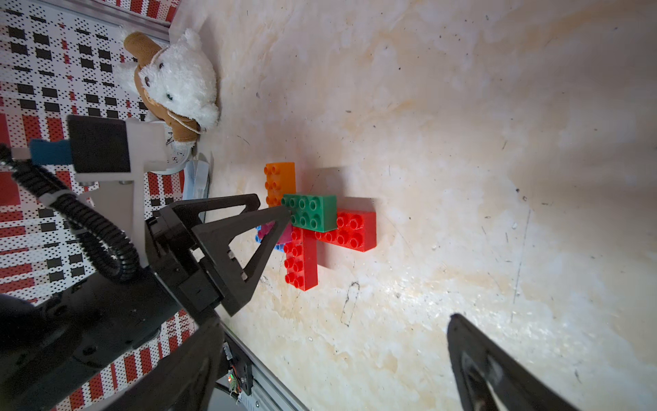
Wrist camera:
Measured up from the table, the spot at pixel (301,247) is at 38mm.
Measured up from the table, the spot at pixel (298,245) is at 38mm.
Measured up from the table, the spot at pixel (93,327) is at 191mm.
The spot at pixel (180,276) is 147mm above the table.
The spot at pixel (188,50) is 49mm above the table.
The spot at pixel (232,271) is 116mm above the table.
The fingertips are 119mm off the table.
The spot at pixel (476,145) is 0mm above the table.
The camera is 182mm above the table.
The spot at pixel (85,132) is 182mm above the table.
